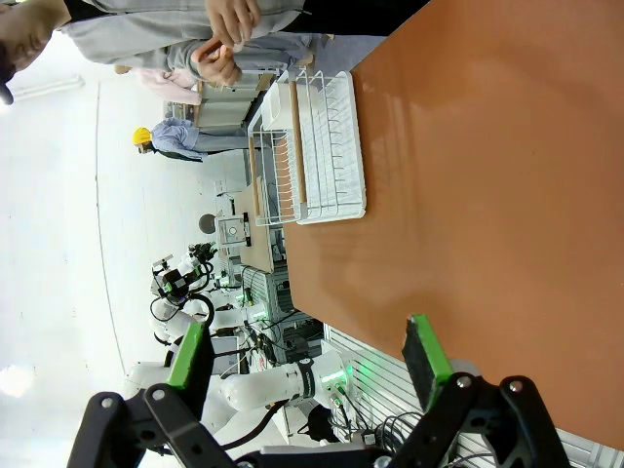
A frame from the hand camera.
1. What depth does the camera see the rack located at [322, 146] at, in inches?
34.1 in.
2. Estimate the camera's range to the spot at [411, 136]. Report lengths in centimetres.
54.6 cm.
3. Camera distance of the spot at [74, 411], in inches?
170.6 in.
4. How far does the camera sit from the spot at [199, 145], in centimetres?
409.0 cm.
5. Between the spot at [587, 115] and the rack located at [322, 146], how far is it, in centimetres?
66.3 cm.
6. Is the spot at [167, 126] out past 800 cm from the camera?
No.
